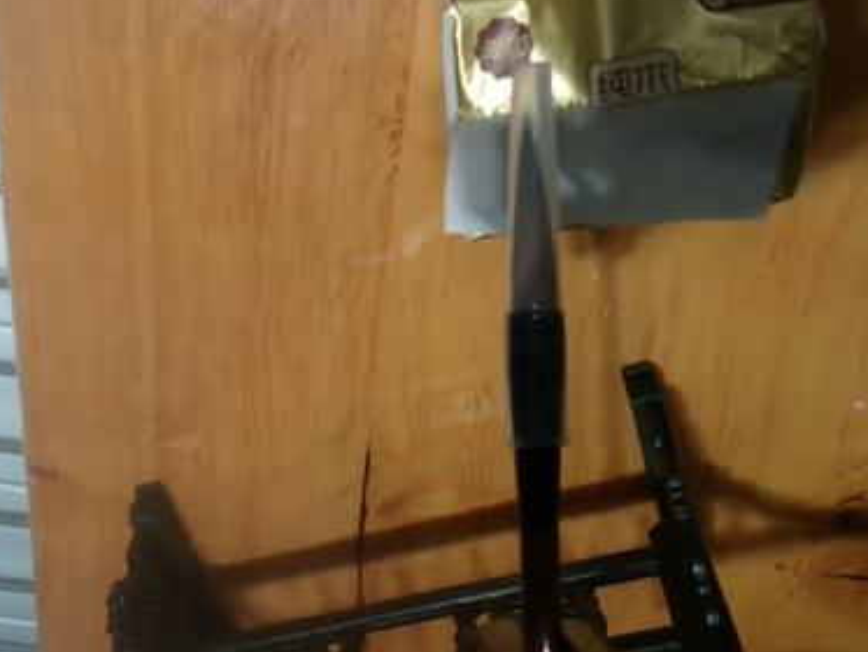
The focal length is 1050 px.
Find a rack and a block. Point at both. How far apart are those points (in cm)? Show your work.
Rack: pixel (403, 611), depth ≈ 45.8 cm
Block: pixel (624, 98), depth ≈ 35.4 cm
Difference in the image plane ≈ 20.5 cm
Depth difference = 45.8 - 35.4 = 10.4 cm
Straight-line distance = sqrt(difference in the image plane^2 + depth difference^2) = sqrt(20.5^2 + 10.4^2) = 23.0 cm
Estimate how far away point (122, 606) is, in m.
0.465
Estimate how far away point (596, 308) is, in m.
0.461
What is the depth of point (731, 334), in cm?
46.3
